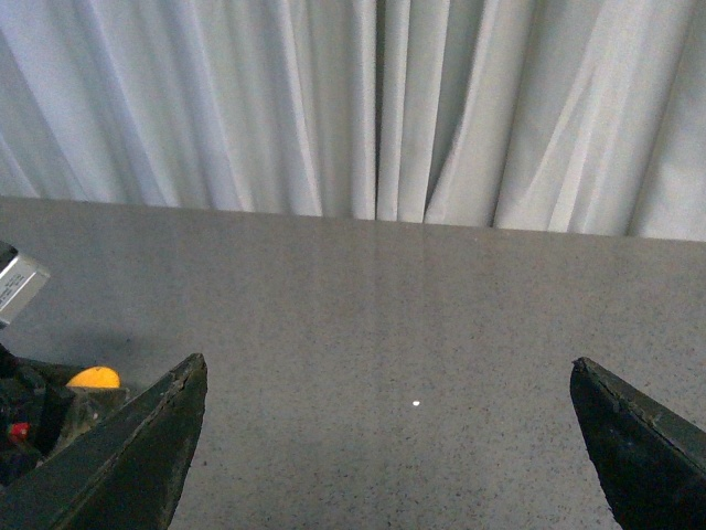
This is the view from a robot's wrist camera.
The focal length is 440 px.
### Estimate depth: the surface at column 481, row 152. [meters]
about 0.607 m

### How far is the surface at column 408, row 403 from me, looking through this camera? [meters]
about 0.387 m

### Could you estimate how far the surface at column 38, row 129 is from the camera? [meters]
about 0.733 m

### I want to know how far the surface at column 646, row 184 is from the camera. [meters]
about 0.583 m

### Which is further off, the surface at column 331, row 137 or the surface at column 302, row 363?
the surface at column 331, row 137

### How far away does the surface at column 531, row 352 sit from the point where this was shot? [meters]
about 0.435 m

